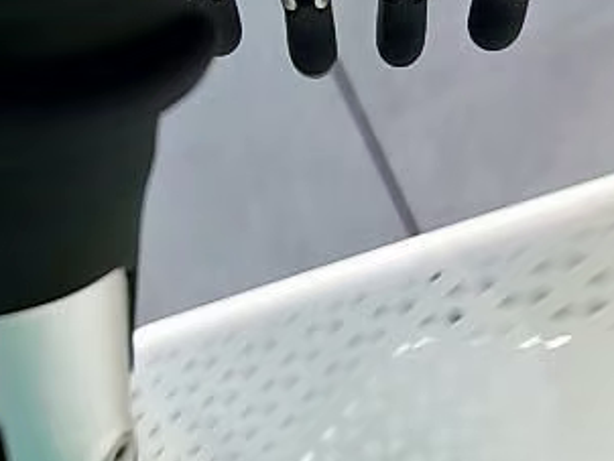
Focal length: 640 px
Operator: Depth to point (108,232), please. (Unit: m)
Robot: 0.071 meters.
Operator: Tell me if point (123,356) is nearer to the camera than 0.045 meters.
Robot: Nope.
